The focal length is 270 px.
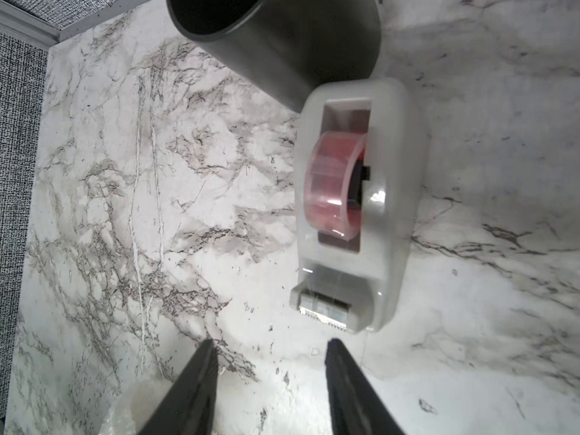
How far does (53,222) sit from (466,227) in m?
0.538

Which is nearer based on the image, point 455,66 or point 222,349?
point 455,66

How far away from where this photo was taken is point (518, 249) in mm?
134

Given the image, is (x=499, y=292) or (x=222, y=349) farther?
(x=222, y=349)

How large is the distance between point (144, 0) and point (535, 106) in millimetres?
415

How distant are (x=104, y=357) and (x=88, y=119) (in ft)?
0.976

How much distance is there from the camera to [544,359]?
0.428 feet

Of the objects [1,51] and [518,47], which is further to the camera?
[1,51]

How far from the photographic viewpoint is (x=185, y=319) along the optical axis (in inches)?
9.71

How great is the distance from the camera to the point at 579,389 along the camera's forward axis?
0.126 m

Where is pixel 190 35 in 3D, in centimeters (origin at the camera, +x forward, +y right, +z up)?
(11.2, -4.4, 7.4)

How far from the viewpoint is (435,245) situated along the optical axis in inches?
5.93

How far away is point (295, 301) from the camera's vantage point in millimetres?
142

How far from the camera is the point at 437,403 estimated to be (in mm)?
150

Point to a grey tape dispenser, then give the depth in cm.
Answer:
[355,203], 12.5 cm

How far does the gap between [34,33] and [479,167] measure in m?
0.701

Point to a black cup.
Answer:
(270, 30)

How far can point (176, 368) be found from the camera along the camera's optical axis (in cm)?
25.1

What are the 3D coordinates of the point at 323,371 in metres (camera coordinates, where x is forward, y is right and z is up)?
(0.181, 0.020, -0.091)
